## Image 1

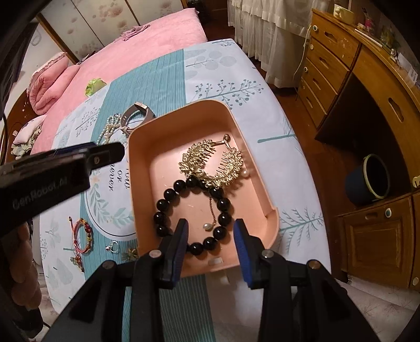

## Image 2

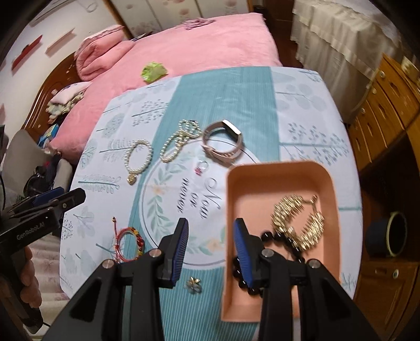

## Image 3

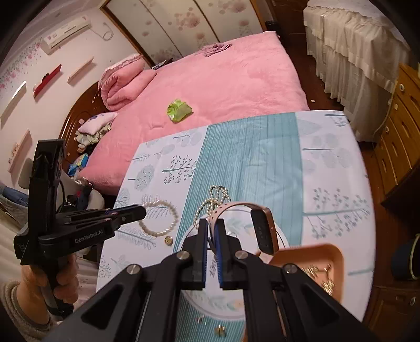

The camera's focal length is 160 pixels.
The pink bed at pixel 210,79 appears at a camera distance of 34 in.
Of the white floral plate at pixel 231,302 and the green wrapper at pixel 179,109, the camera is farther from the green wrapper.
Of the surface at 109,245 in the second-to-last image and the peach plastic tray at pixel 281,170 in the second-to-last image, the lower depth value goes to the peach plastic tray at pixel 281,170 in the second-to-last image.
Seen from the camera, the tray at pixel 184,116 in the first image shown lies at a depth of 7 in.
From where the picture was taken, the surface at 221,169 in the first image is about 7 in away.
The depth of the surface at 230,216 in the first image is 6 in.
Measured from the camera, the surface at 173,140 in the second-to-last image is 11 in away.
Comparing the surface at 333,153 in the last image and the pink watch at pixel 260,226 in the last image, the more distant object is the surface at 333,153 in the last image.
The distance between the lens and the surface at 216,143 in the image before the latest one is 10 in.
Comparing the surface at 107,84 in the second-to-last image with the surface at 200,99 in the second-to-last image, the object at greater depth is the surface at 107,84 in the second-to-last image.
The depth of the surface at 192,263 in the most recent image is 3 in.
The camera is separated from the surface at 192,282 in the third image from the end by 6 in.
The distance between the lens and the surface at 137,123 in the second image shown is 13 in.
